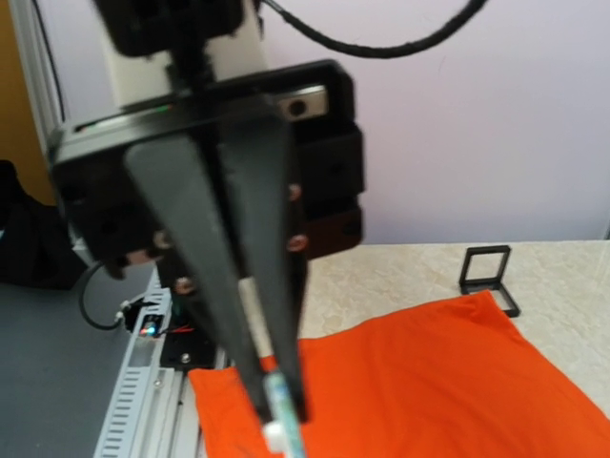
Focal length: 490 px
### The surface at <568, 85> is less than 1.3 m from camera, true?
A) No
B) Yes
B

### Give me the depth of the surface at <369, 165>.
A) 0.785 m
B) 1.155 m
A

### Give the depth of the surface at <364, 276> relative to the camera.
A) 0.737 m
B) 1.184 m
A

### Quick one: depth of the surface at <195, 191>?
A) 0.121 m
B) 0.884 m
C) 0.456 m
D) 0.235 m
A

### what is distance of the surface at <136, 49> to the camera
A) 0.075 m
B) 0.110 m
B

### How far does the surface at <364, 276> sit from the surface at <405, 405>?
A) 0.119 m
B) 0.505 m
C) 1.041 m
D) 0.245 m
D

### Say whether the surface at <319, 68> sits closer to the lens than the surface at <405, 405> does.
A) Yes
B) No
A

### How far apart, point to point, are the surface at <319, 68> and the surface at <568, 85>?
A) 0.444 m
B) 0.732 m
C) 1.207 m
D) 0.269 m
B

